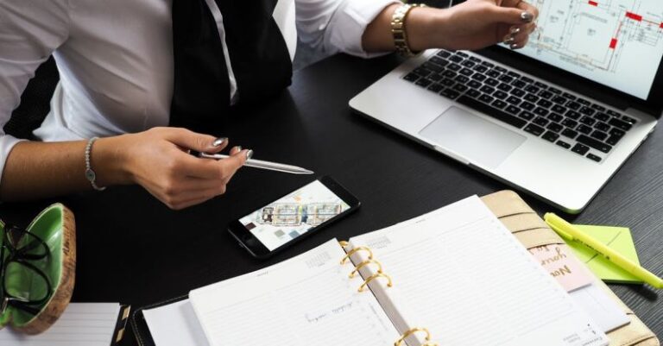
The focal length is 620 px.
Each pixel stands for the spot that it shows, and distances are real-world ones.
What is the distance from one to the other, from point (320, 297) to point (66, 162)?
400 millimetres

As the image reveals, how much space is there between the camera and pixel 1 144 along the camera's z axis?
0.83 meters

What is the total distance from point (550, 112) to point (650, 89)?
5.5 inches

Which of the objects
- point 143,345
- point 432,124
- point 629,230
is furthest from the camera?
point 432,124

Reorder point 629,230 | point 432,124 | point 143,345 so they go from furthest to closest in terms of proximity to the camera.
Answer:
point 432,124
point 629,230
point 143,345

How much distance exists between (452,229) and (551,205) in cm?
15

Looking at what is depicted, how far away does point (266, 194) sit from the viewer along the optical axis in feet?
2.81

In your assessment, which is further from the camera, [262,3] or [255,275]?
[262,3]

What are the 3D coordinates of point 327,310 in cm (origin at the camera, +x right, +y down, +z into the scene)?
(0, 15, 67)

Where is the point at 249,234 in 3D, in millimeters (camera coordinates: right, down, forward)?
(-105, 78, 790)

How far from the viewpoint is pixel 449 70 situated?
1.06 meters

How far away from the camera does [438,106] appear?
984 millimetres

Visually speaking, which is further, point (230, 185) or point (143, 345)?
point (230, 185)

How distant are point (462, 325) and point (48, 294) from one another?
451 millimetres

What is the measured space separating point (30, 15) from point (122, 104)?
0.62ft

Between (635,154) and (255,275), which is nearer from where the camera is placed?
(255,275)

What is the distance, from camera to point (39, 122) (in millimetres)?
1209

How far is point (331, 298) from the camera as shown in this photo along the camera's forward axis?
679 mm

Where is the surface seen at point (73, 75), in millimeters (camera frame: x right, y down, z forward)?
(-390, -148, 938)

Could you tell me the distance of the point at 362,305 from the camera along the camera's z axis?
669 millimetres

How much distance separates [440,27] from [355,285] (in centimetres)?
53

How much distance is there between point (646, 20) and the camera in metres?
0.86

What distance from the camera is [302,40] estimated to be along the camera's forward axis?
126cm
